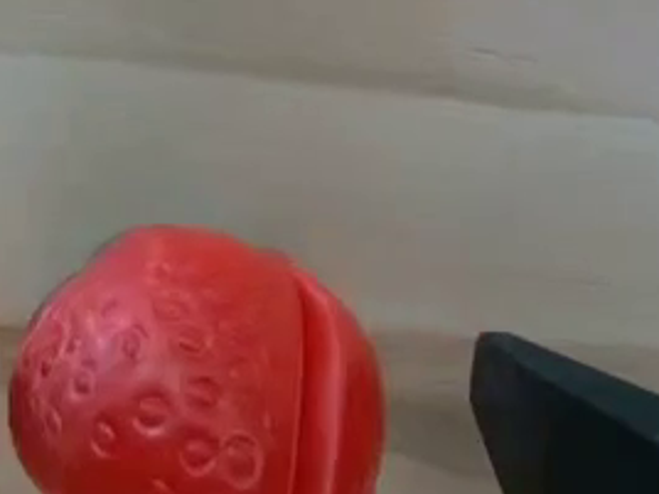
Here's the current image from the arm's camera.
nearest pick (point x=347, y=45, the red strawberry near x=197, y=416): the red strawberry near x=197, y=416
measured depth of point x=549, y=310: 12.4 centimetres
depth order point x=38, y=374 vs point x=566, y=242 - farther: point x=566, y=242
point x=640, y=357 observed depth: 12.6 centimetres
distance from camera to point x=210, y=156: 11.8 centimetres
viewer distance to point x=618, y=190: 11.9 centimetres
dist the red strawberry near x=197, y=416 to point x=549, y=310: 5.9 centimetres
